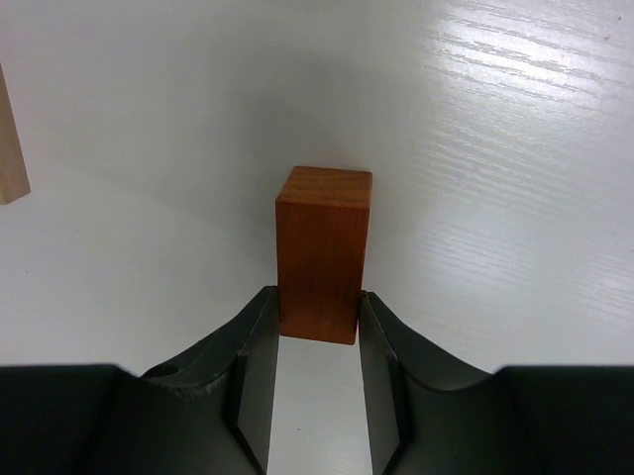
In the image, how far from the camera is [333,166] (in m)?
0.143

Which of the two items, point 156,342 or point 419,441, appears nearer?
point 419,441

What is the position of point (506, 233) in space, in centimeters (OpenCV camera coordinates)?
(6.9, -0.4, 14.7)

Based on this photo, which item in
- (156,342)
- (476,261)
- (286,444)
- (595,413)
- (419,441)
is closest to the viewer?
(595,413)

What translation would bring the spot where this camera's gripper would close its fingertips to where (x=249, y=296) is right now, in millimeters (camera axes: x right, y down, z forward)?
(-32, 4, 32)

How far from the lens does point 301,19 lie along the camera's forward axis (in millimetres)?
120

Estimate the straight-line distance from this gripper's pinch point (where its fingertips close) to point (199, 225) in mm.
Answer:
60

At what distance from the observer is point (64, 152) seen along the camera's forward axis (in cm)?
15.5

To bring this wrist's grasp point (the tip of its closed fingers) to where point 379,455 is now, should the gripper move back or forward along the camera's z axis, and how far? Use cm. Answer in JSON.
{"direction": "back", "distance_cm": 5.2}

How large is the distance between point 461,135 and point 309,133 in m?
0.052

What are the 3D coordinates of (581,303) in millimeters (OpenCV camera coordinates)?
(106, 25, 159)

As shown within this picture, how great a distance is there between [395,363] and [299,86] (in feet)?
0.313

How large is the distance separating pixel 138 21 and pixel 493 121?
0.121m

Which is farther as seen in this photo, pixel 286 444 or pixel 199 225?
pixel 286 444

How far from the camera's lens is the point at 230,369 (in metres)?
0.074

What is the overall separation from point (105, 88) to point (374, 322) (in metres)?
0.125

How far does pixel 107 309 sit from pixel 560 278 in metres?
0.212

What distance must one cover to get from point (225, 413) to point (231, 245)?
10.9cm

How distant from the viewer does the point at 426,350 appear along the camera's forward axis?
0.086m

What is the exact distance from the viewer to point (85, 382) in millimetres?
33

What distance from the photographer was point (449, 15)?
4.49 inches

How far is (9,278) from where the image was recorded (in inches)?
7.78

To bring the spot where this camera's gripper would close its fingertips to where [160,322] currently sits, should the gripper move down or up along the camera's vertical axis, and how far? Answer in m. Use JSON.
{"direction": "down", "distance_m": 0.019}

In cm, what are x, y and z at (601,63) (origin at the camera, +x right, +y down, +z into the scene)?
(8.3, -5.3, 11.5)

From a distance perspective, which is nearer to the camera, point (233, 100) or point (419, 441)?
point (419, 441)

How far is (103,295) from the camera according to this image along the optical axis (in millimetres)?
194

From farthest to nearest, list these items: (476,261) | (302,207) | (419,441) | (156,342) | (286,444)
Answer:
(286,444) > (156,342) > (476,261) > (302,207) > (419,441)
